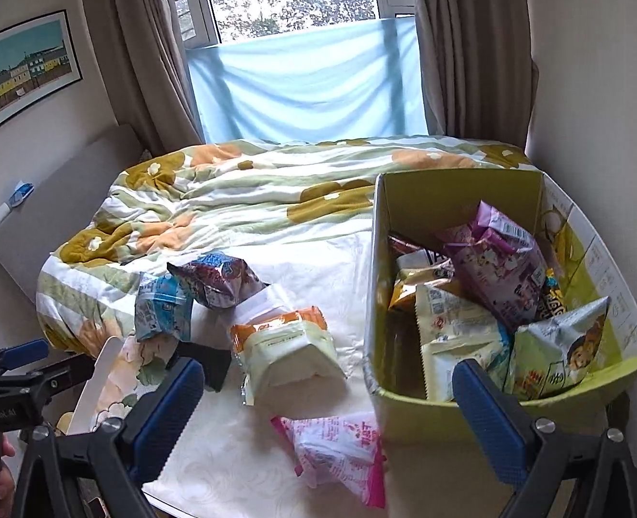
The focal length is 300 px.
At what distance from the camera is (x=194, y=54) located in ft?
4.084

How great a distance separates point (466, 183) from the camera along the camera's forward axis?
1.189 ft

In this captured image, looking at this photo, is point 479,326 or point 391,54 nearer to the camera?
point 479,326

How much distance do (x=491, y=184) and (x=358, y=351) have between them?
0.292 metres

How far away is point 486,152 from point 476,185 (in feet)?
2.903

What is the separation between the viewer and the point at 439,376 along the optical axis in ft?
0.701

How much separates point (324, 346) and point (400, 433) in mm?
125

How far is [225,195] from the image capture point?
103.9 centimetres

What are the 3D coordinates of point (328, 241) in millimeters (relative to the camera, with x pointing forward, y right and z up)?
(502, 17, 29)

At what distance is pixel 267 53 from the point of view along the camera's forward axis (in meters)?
1.255

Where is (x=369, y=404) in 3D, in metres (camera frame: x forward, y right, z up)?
(0.301, 0.057, -0.163)

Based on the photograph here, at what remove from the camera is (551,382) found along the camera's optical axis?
0.160 m

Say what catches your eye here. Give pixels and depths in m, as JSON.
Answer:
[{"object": "bench", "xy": [238, 460], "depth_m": 0.262}]

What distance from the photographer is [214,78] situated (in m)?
1.351

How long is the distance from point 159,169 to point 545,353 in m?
1.422

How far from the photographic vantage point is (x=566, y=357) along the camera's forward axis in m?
0.164

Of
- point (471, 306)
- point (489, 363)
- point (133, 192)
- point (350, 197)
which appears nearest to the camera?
point (489, 363)

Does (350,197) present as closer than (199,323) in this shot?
No
